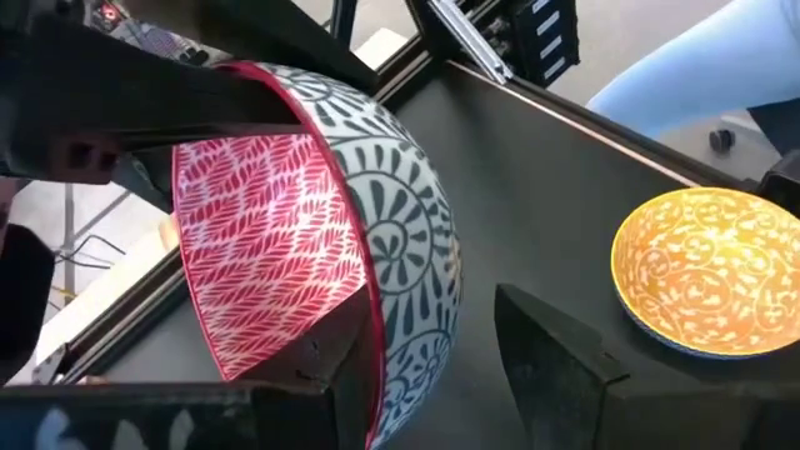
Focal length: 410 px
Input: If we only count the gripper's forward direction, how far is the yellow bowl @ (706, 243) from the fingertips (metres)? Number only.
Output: 0.192
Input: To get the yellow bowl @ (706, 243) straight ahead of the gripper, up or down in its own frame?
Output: down
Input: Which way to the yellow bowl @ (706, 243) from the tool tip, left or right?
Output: right
